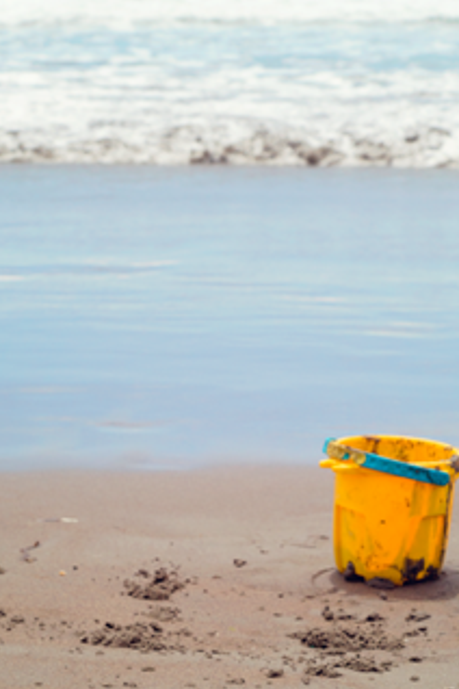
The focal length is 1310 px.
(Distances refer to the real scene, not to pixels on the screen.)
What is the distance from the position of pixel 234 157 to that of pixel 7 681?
12.7 metres

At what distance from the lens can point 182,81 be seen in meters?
20.9

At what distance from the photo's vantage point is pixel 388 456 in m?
4.85

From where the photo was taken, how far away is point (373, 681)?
3.79 meters

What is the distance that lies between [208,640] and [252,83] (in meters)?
17.3

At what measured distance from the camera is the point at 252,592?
177 inches

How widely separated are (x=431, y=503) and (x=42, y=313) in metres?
4.22

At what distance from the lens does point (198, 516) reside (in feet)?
16.9

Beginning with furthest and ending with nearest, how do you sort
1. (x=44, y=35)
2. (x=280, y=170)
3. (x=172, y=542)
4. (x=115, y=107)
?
(x=44, y=35)
(x=115, y=107)
(x=280, y=170)
(x=172, y=542)

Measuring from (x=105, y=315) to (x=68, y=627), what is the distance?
4195 millimetres

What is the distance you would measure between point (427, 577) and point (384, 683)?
34.8 inches

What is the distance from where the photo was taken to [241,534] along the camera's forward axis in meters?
5.02

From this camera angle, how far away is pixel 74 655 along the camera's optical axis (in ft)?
13.0

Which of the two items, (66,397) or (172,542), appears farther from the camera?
(66,397)

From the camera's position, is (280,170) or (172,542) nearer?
(172,542)

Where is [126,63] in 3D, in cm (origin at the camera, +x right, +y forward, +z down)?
(-180, 2342, -491)

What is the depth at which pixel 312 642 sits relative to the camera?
4.05 metres

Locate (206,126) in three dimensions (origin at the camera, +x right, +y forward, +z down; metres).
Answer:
(-0.28, 16.65, -2.72)

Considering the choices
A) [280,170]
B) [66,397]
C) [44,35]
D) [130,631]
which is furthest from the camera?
[44,35]

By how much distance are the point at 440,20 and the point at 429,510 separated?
98.7 ft

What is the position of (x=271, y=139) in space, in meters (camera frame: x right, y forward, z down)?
(0.52, 16.27, -2.50)

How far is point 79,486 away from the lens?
18.0ft

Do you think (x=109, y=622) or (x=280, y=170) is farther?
(x=280, y=170)
